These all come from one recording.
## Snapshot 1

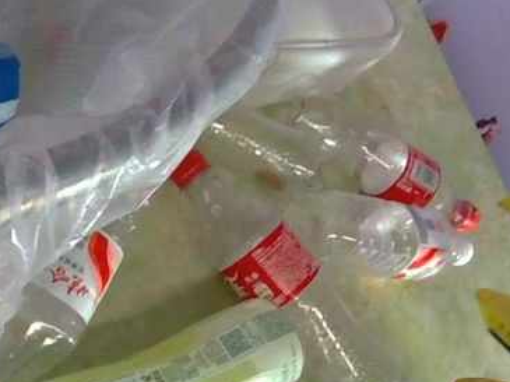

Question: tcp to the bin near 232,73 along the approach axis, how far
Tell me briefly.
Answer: 35 mm in the pointing direction.

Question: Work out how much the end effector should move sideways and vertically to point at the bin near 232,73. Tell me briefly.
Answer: 2 mm to the right and 42 mm up should do it.

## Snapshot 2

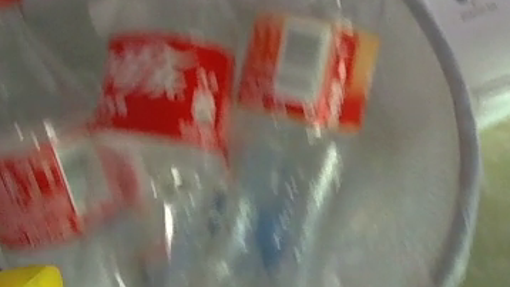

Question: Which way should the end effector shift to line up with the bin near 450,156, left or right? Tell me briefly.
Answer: Right, no doubt.

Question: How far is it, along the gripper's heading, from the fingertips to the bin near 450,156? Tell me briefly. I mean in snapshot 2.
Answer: Approx. 121 mm.

